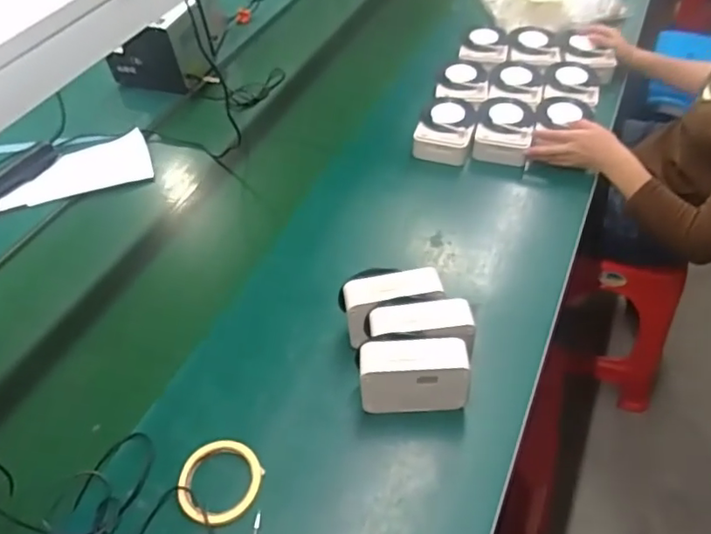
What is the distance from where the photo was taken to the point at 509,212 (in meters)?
0.922

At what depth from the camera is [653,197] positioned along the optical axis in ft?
2.976

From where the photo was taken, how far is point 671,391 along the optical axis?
4.492 ft

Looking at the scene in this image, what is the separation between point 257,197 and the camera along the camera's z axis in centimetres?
101.4

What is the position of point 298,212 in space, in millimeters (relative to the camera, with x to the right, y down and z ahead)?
(-98, -93, 989)

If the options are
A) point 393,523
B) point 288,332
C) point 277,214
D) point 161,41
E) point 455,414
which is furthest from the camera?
point 161,41

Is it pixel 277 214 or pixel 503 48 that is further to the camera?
pixel 503 48

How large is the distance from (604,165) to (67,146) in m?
0.978

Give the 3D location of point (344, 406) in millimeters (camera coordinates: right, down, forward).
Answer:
(-14, 176, 716)

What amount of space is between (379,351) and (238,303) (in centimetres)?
26.5

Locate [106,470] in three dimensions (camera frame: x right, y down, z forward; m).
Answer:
(-0.293, 0.240, 0.676)

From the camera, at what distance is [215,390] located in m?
0.738

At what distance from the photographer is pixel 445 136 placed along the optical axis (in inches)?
39.23

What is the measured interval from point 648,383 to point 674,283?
321 millimetres

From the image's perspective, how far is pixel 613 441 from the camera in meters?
1.403

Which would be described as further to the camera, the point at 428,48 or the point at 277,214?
the point at 428,48

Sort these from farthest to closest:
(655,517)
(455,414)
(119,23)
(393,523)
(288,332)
(655,517) → (288,332) → (455,414) → (393,523) → (119,23)

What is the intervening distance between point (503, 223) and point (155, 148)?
2.207 feet

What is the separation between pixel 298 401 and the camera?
2.371 feet

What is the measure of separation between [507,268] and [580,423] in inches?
29.33

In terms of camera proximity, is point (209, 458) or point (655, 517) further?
point (655, 517)

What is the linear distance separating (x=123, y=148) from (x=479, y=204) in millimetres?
677

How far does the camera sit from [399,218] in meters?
0.960
